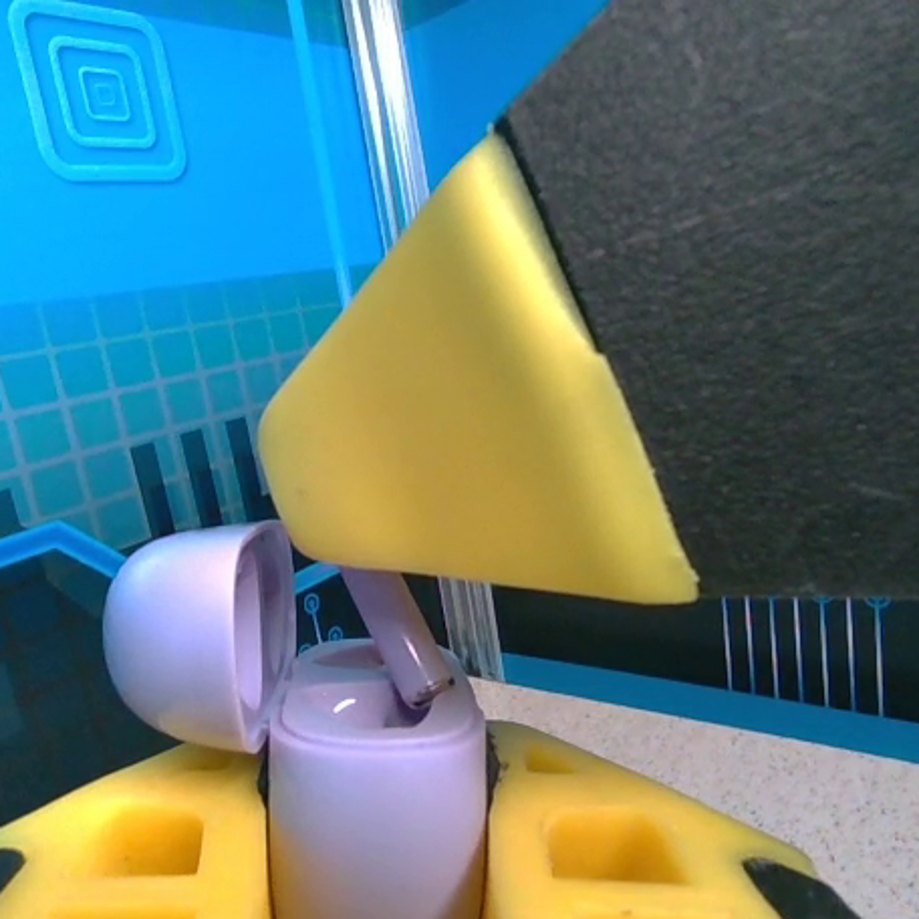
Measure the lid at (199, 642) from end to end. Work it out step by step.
Physical size ≈ 2.1 cm
Edges: (199, 531), (199, 744)
Size in the image = 744 - 531 = 213 px
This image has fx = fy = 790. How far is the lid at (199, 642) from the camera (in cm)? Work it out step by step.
Distance from the camera = focal length × physical size / size in the image = 790 × 2.1 / 213 = 7.8 cm
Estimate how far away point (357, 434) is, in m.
0.07
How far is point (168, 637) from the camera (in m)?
0.07
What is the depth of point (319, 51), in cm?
67.9
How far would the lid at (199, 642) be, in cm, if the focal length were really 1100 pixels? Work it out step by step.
Distance from the camera = focal length × physical size / size in the image = 1100 × 2.1 / 213 = 10.8 cm
